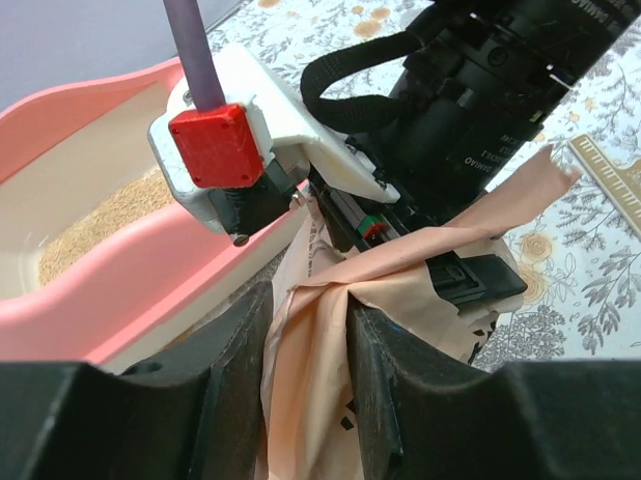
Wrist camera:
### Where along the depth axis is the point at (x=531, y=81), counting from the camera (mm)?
Approximately 137 millimetres.

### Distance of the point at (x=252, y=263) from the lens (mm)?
Estimated at 384 millimetres.

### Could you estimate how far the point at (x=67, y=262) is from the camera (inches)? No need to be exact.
The camera is 18 inches from the point at (x=67, y=262).

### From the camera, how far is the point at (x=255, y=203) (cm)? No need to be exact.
The depth is 12 centimetres.

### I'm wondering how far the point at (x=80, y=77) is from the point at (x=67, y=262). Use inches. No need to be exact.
Just about 12 inches.

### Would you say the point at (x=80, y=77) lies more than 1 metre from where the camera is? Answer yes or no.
No

